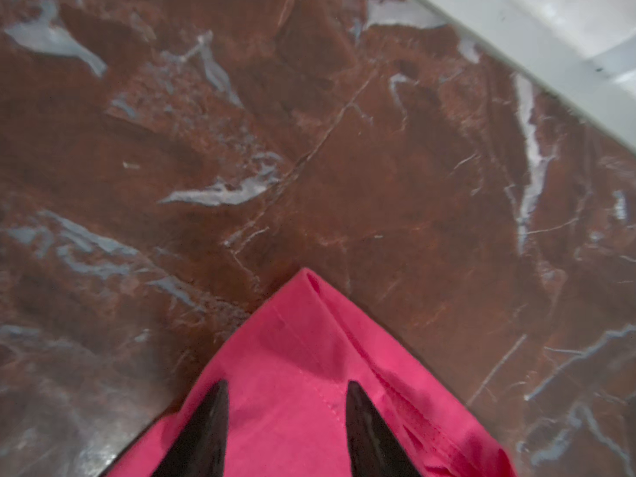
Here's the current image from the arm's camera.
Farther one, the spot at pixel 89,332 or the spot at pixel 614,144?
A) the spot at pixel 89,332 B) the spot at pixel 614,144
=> B) the spot at pixel 614,144
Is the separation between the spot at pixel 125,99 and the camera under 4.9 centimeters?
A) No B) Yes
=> A) No
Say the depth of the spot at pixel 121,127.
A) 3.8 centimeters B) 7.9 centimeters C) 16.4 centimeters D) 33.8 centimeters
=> B) 7.9 centimeters
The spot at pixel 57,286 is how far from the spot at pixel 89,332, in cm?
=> 1.6 centimeters
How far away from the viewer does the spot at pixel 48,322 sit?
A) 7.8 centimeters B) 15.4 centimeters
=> A) 7.8 centimeters
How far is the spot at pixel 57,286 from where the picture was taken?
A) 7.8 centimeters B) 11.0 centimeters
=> A) 7.8 centimeters
